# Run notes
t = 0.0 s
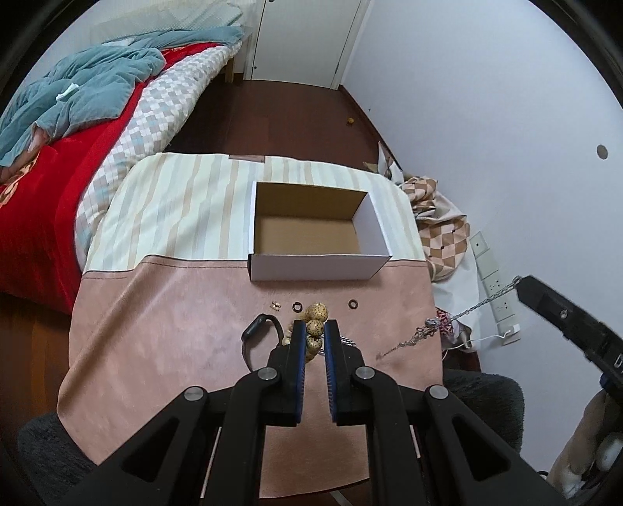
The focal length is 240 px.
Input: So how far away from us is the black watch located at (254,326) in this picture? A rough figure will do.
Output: 255 mm
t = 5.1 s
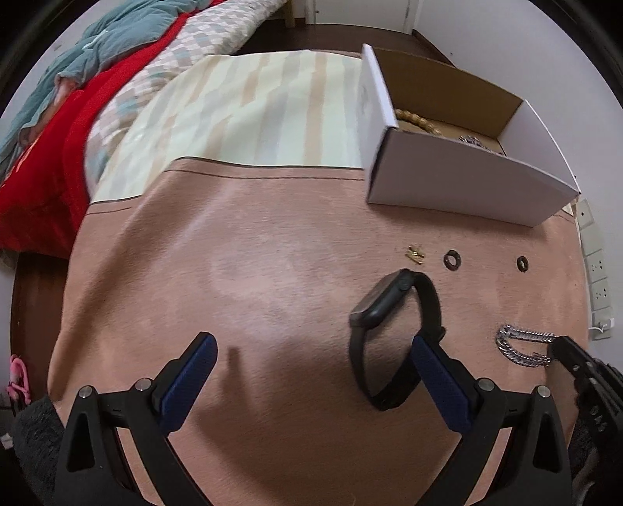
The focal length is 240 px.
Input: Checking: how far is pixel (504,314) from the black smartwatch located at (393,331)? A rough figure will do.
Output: 95 mm
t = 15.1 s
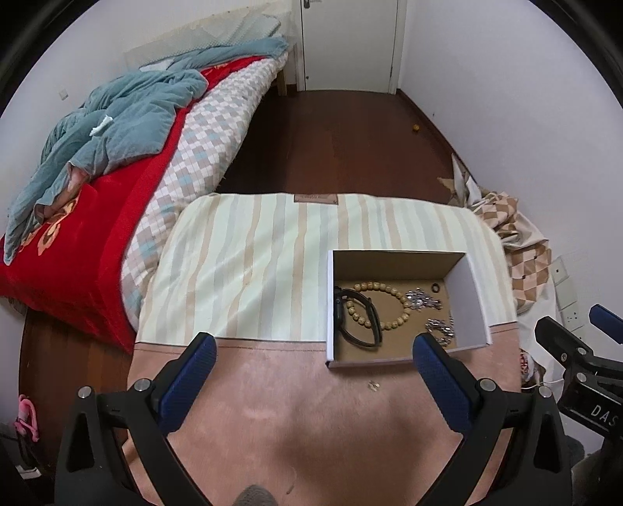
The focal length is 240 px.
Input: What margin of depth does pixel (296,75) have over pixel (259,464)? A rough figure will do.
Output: 1448 mm
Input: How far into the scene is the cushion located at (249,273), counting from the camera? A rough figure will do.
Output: 323 mm
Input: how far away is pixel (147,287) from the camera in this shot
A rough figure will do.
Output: 320 mm
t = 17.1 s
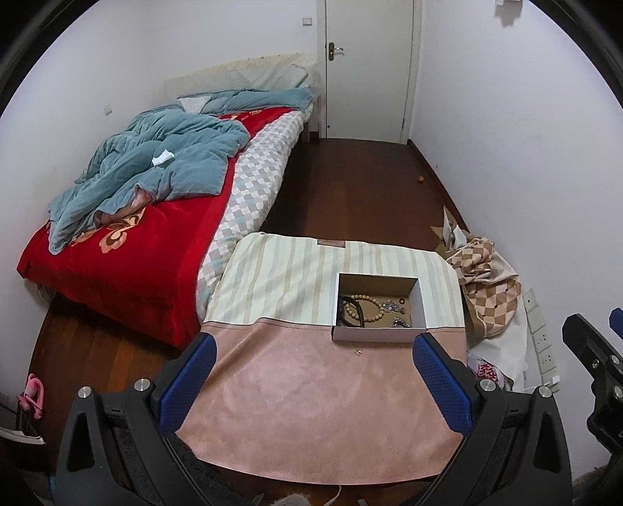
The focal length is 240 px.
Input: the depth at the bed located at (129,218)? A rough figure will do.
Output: 685 mm
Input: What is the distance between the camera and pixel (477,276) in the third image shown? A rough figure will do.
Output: 316 mm
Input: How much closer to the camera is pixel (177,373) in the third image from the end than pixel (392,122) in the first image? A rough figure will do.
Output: 1192 mm
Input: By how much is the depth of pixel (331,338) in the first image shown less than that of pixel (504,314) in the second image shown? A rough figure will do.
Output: 29 mm
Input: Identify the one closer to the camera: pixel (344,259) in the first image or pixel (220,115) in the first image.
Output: Pixel (344,259) in the first image
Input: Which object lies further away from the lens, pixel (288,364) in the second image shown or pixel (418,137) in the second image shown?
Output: Pixel (288,364) in the second image shown
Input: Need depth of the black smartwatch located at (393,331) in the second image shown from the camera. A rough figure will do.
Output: 134 mm
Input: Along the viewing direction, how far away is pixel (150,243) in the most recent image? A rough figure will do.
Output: 561 mm
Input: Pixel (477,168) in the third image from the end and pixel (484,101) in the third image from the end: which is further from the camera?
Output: Pixel (484,101) in the third image from the end
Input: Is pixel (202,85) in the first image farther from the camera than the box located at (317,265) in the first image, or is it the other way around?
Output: Pixel (202,85) in the first image
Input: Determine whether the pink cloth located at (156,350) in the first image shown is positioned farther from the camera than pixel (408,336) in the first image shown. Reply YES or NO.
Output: NO
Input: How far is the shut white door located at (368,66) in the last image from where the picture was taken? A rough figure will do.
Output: 1590 mm
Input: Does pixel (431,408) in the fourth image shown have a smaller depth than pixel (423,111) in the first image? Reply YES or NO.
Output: YES
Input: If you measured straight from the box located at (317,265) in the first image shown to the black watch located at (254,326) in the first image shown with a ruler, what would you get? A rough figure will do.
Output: 108 mm
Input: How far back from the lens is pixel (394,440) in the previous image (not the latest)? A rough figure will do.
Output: 212 mm
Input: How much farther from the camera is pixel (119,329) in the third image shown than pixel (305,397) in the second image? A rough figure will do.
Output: 200 mm
